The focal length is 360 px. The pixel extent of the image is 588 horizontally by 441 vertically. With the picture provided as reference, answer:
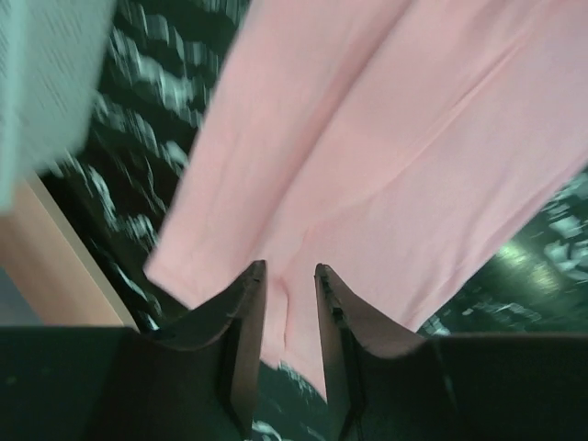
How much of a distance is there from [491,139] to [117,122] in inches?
12.90

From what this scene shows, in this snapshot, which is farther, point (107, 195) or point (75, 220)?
point (75, 220)

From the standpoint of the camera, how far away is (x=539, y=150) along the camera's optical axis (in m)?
0.219

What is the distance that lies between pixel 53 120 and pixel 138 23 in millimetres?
112

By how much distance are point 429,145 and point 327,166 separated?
0.075m

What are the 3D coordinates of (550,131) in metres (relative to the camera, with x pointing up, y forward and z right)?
(0.055, 0.213, 0.154)

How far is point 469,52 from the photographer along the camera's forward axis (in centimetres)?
21.4

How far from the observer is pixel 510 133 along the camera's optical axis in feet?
0.727

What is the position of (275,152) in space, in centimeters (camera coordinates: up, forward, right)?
(5.8, 29.2, -1.6)

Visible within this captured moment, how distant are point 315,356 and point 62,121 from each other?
0.328m

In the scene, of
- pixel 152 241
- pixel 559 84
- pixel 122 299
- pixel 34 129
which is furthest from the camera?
pixel 122 299

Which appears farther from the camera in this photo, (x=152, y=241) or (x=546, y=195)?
(x=152, y=241)

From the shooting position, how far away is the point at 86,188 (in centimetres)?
40.5

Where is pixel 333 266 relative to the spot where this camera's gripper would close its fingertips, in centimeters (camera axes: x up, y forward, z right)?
(-1.8, 16.2, 3.5)

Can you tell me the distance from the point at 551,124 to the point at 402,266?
0.449 ft

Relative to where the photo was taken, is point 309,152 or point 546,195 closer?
point 546,195

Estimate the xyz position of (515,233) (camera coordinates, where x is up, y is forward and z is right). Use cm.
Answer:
(-0.7, 24.3, 15.1)

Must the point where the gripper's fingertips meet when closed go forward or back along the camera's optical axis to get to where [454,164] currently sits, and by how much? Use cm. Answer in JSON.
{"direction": "forward", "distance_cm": 9.3}

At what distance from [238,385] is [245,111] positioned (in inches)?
9.76

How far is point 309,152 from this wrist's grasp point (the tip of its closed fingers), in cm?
15.1

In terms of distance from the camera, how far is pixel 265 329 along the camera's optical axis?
0.373 meters

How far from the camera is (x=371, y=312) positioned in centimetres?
9.1

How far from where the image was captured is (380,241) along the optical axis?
0.933 ft

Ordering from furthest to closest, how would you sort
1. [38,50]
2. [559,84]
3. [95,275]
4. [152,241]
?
[95,275] > [152,241] > [38,50] > [559,84]

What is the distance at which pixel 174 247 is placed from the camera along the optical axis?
0.379m

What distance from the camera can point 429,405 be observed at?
3.6 centimetres

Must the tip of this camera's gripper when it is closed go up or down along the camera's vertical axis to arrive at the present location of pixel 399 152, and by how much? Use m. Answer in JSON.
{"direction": "up", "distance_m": 0.069}
